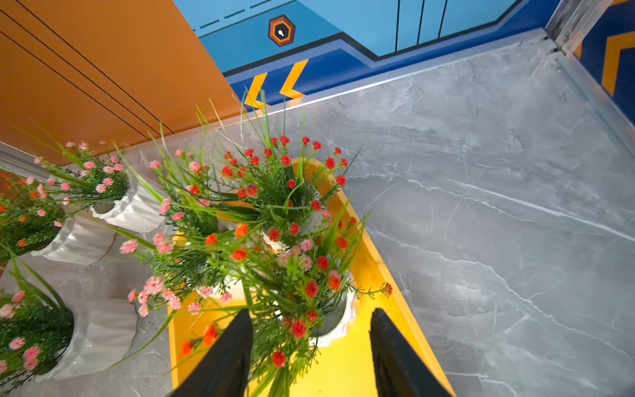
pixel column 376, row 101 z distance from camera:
39.9 centimetres.
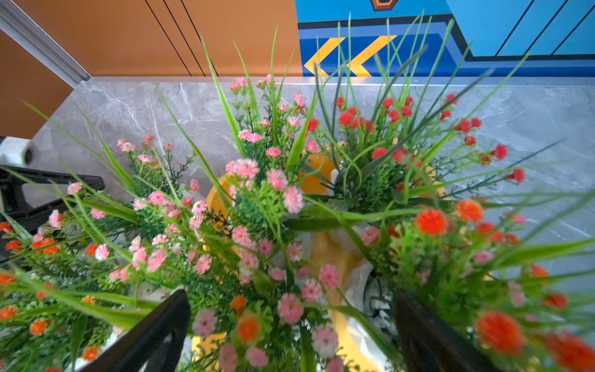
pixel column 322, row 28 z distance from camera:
36.7 centimetres.
